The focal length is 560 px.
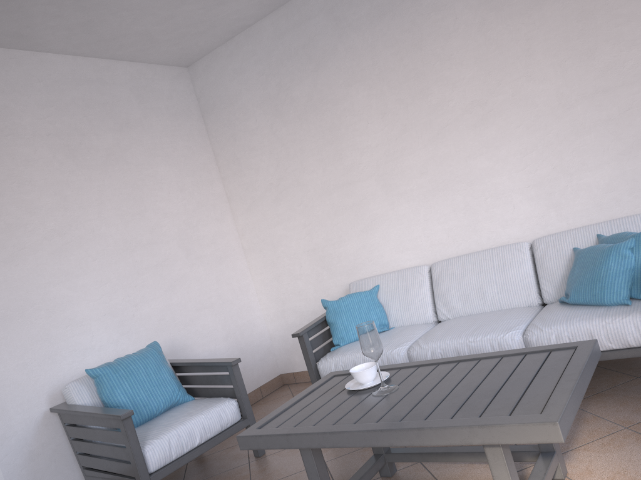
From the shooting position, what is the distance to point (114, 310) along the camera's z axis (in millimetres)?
3743

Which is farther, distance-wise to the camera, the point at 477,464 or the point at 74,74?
the point at 74,74

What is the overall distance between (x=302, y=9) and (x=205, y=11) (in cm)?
71

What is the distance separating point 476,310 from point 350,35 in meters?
2.08

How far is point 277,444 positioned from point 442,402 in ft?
2.12

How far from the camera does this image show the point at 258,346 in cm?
472

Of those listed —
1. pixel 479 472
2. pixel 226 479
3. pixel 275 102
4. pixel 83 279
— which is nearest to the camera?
pixel 479 472

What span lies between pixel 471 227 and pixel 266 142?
180 cm

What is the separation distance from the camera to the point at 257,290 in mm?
4836

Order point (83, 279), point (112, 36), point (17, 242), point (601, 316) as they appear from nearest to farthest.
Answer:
point (601, 316)
point (17, 242)
point (83, 279)
point (112, 36)

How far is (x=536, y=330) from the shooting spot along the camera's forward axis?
2762mm

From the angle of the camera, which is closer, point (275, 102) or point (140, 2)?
point (140, 2)

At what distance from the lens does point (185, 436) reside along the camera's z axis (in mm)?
2959

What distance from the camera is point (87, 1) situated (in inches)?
131

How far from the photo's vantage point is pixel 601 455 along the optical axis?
218 centimetres

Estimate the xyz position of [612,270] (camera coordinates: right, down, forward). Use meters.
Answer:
(1.41, 0.15, 2.69)

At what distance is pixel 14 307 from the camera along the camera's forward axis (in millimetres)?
3239

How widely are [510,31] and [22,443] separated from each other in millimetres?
3690

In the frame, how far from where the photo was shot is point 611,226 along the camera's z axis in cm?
302

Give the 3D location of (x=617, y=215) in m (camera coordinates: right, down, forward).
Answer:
(1.70, -0.14, 3.18)

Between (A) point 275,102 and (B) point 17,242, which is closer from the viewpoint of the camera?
(B) point 17,242

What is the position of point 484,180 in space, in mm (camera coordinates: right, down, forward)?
(1056, -384, 3567)

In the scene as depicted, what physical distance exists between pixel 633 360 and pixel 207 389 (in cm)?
249
